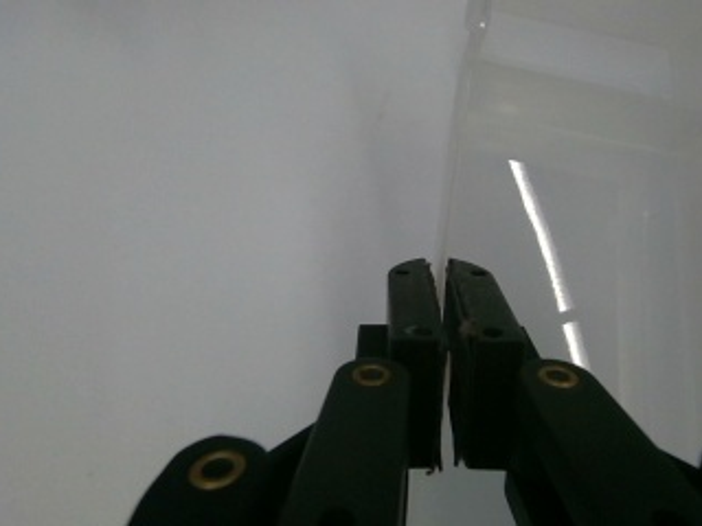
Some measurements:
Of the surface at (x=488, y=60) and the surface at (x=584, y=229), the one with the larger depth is the surface at (x=488, y=60).
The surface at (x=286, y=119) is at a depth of 7in.
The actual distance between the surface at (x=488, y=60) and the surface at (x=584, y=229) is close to 3in.
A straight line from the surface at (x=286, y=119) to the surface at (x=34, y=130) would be 3in long.
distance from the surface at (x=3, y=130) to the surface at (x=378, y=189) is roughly 5in
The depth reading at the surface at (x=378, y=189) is 6in.
